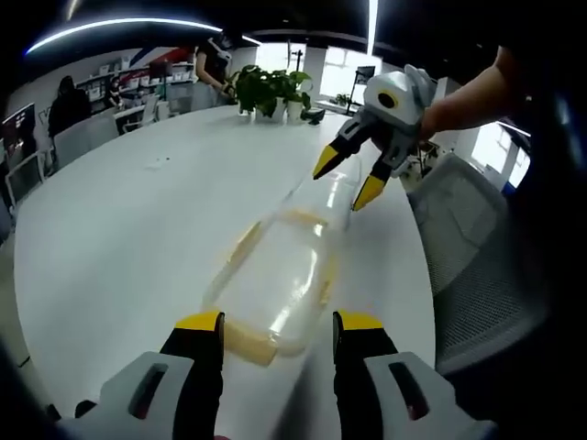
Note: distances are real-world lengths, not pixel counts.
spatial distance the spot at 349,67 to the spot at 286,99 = 5327 millimeters
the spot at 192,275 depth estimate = 187 millimeters
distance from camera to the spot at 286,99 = 759 millimeters
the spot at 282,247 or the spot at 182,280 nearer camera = the spot at 182,280
